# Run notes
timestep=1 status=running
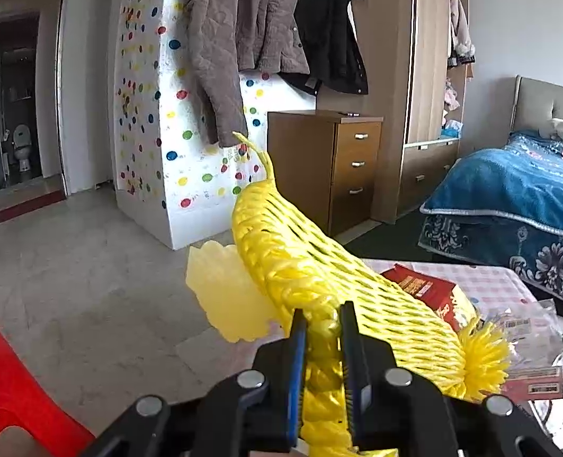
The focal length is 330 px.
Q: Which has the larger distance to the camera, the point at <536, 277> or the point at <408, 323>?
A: point at <536, 277>
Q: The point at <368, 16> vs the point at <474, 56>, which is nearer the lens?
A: point at <368, 16>
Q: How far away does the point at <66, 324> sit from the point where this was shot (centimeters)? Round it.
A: 96
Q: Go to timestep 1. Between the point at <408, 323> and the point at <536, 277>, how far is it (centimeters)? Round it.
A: 63
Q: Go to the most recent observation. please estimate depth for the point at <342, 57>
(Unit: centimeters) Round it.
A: 150
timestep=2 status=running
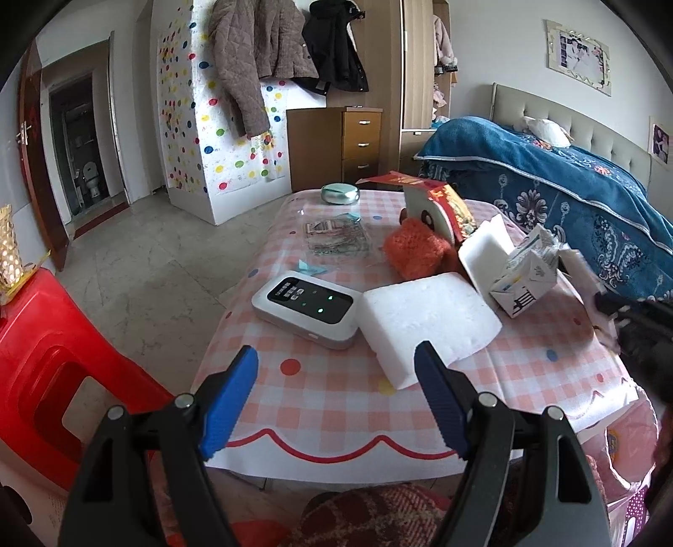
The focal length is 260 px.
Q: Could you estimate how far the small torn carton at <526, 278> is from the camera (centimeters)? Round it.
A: 19
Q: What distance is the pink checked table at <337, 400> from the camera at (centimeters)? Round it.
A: 16
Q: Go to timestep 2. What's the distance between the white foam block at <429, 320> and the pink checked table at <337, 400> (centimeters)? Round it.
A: 8
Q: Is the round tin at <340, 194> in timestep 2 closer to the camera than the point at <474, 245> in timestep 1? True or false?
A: True.
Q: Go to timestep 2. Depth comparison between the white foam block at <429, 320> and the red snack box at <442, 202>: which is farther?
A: red snack box
